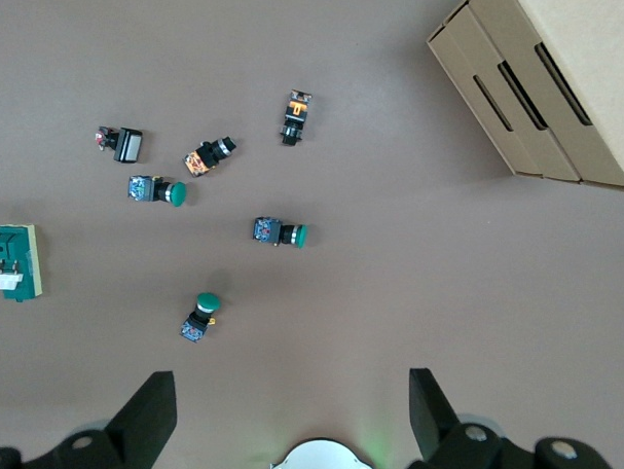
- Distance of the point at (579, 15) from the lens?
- 327 millimeters.
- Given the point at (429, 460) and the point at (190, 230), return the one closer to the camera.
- The point at (429, 460).
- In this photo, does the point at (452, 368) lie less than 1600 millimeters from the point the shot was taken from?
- Yep.
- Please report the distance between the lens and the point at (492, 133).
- 578 millimeters.
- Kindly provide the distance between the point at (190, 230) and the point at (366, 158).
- 302 millimeters.
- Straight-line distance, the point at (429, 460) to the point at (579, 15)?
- 389 millimeters.
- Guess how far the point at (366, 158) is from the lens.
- 610 millimeters.
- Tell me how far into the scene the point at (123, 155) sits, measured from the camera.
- 592 millimeters.
